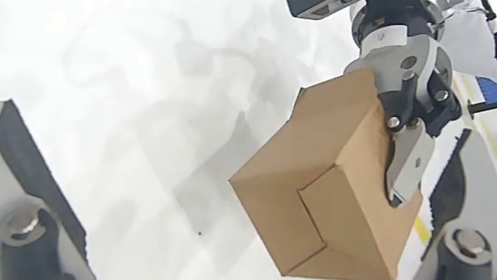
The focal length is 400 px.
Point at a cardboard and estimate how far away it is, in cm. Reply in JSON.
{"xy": [310, 190], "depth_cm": 22.1}
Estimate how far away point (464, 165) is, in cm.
10.4
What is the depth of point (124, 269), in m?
0.26
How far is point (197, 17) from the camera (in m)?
0.37
